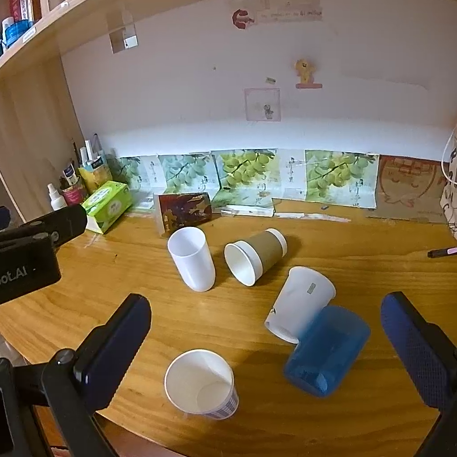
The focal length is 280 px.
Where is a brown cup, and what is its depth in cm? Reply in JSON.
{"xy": [258, 257], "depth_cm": 39.5}
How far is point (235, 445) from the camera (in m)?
0.228
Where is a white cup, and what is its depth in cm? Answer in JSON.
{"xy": [192, 259], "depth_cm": 36.5}
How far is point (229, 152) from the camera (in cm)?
59.1
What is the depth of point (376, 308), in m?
0.359
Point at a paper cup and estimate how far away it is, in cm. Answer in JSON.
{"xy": [200, 389], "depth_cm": 27.8}
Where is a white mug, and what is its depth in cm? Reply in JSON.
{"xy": [301, 304], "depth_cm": 32.0}
